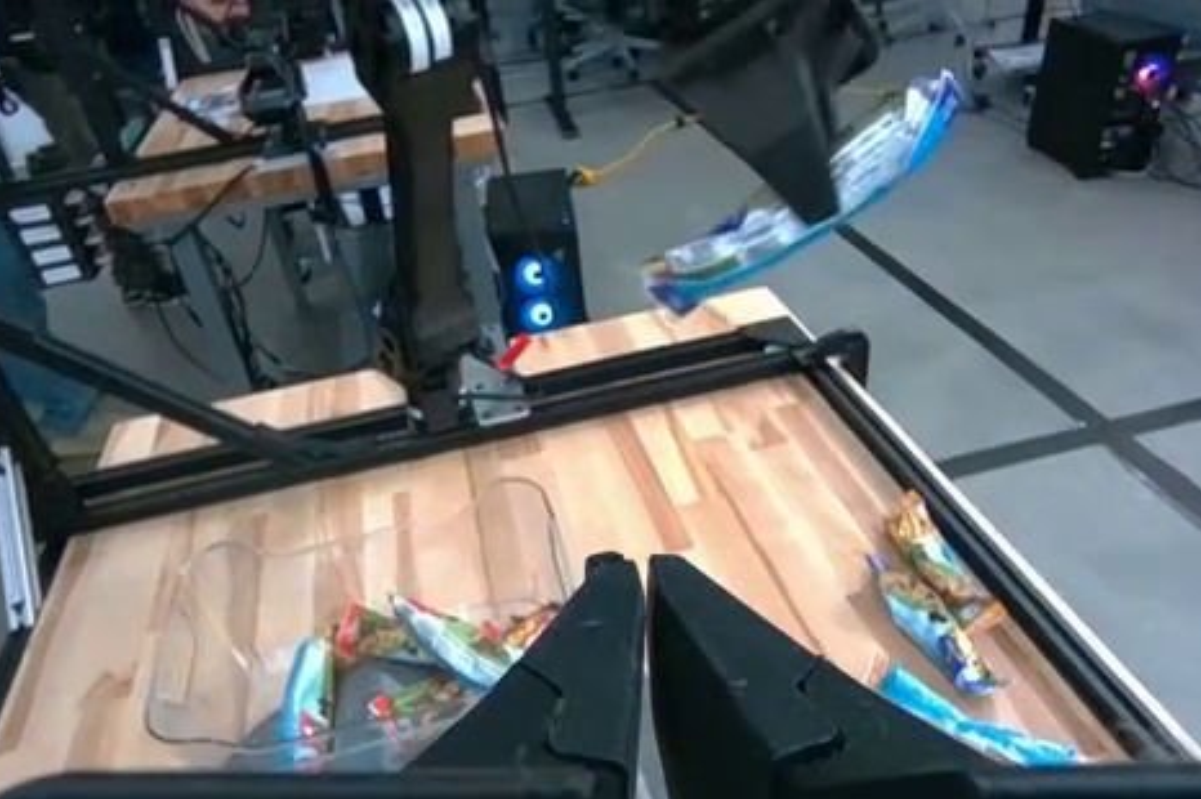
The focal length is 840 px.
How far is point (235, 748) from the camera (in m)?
0.569
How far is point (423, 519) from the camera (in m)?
0.740
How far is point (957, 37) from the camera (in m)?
4.770
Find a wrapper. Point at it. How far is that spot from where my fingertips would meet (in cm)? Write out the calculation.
Where the fingertips would meet: pixel (659, 596), depth ≈ 10.9 cm
Wrapper: pixel (887, 143), depth ≈ 30.7 cm
Ahead = object depth - fingertip depth = 30.7 - 10.9 = 19.8 cm
Right of the fingertips ≈ 10.3 cm
Down from the fingertips ≈ -13.2 cm
Straight-line distance = sqrt(ahead^2 + right^2 + down^2) = sqrt(19.8^2 + 10.3^2 + (-13.2)^2) = 25.9 cm
